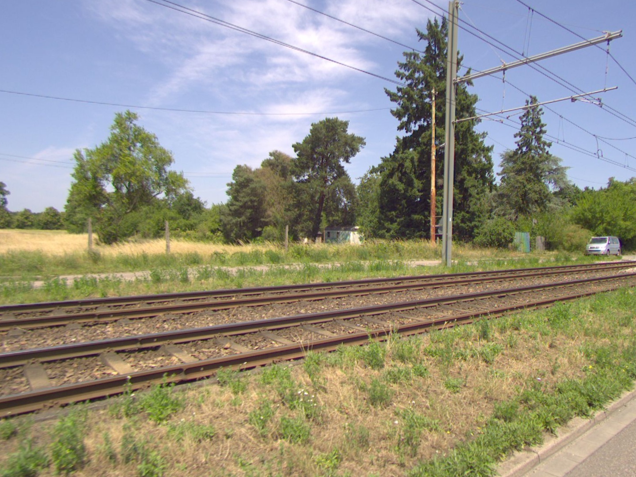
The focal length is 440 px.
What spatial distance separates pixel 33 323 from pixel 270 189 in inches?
2131

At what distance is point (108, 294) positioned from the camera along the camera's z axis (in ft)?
31.2

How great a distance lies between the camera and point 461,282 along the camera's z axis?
13.3 m

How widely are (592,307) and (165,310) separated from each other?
7442 mm

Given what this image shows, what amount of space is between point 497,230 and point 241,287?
1140 inches

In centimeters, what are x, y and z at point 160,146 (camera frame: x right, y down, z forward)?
(-1270, -718, 3621)

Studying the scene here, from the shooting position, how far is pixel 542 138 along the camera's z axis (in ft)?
144

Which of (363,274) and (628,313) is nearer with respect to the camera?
(628,313)

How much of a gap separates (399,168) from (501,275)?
27.4 meters

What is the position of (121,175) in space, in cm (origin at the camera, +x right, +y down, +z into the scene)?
(-1608, -499, 3669)

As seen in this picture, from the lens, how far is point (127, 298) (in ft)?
29.0

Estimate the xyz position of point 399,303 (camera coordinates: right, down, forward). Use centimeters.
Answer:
(162, 124, 861)

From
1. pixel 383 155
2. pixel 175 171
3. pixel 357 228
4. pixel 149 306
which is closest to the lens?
pixel 149 306

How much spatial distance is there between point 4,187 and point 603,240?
58752mm

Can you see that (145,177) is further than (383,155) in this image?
No

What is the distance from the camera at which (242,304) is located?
28.6 ft

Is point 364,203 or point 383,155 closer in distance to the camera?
point 383,155

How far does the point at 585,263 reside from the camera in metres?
22.8

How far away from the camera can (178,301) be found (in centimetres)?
930

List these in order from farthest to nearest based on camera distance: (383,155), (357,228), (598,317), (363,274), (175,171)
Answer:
(357,228) > (383,155) > (175,171) > (363,274) > (598,317)

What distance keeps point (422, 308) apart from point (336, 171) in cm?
4094

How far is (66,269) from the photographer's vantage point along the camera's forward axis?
15.4 metres

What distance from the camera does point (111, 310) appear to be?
27.0 ft
